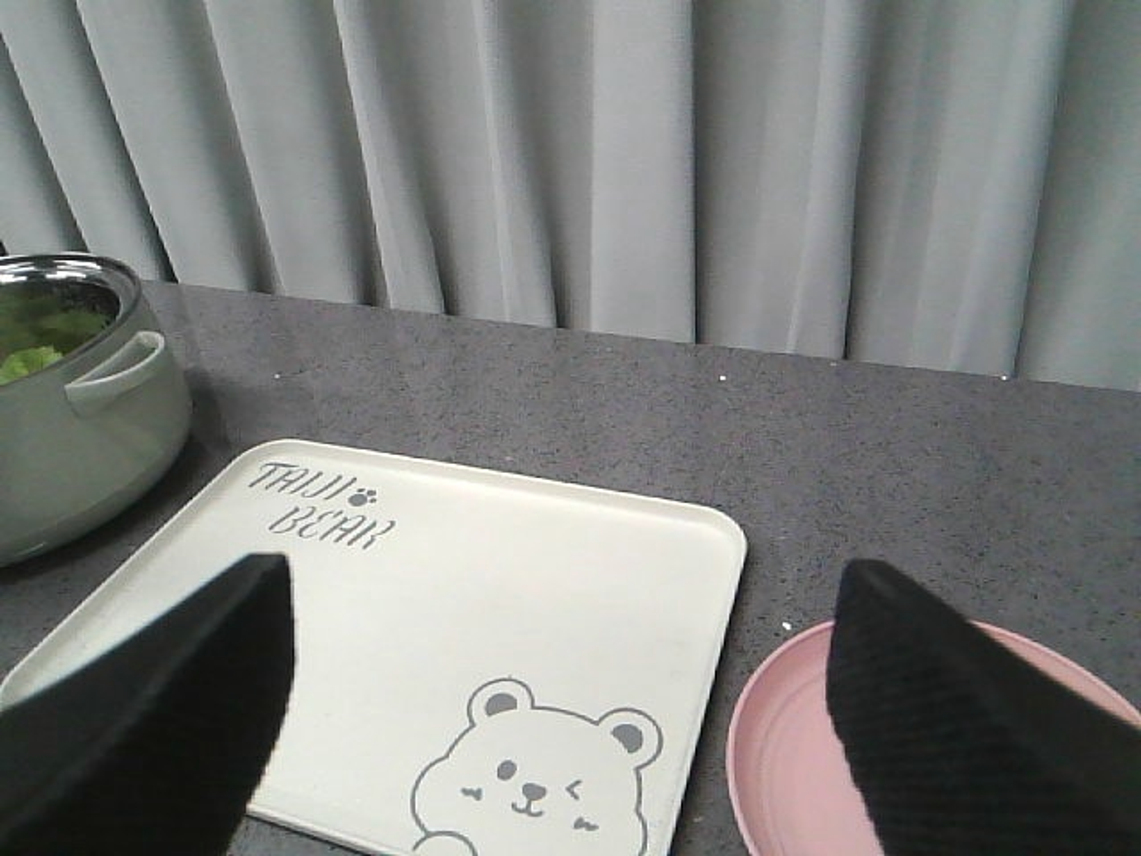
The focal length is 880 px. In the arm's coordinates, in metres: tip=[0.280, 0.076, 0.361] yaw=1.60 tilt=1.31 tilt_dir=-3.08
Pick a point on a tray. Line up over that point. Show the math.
Tray: pixel (508, 633)
Where the gripper would land: below the picture
Gap right in the picture ≈ -0.063 m
Gap up in the picture ≈ 0.255 m
Picture right, in the arm's axes = (cos(yaw), sin(yaw)) = (cos(1.60), sin(1.60)) = (-0.029, 1.000)
Picture up, in the arm's axes = (-sin(yaw), cos(yaw)) = (-1.000, -0.029)
Move = gap right × picture right + gap up × picture up = -0.063 × (-0.029, 1.000) + 0.255 × (-1.000, -0.029) = (-0.253, -0.070) m
Target = tip + move = (0.280, 0.076) + (-0.253, -0.070) = (0.027, 0.006) m
Distance to move = √((-0.253)² + (-0.070)²) = 0.263 m
Lined up to begin with (within 0.02 m)? 0.263 ≥ 0.02, so no
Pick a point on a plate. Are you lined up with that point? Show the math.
Plate: pixel (797, 806)
Where the gripper would land: below the picture
Gap right in the picture ≈ 0.077 m
Gap up in the picture ≈ 0.142 m
Picture right, in the arm's axes = (cos(yaw), sin(yaw)) = (cos(1.60), sin(1.60)) = (-0.029, 1.000)
Picture up, in the arm's axes = (-sin(yaw), cos(yaw)) = (-1.000, -0.029)
Move = gap right × picture right + gap up × picture up = 0.077 × (-0.029, 1.000) + 0.142 × (-1.000, -0.029) = (-0.144, 0.073) m
Target = tip + move = (0.280, 0.076) + (-0.144, 0.073) = (0.136, 0.149) m
Distance to move = √((-0.144)² + 0.073²) = 0.161 m
Lined up (within 0.02 m)? 0.161 ≥ 0.02, so no
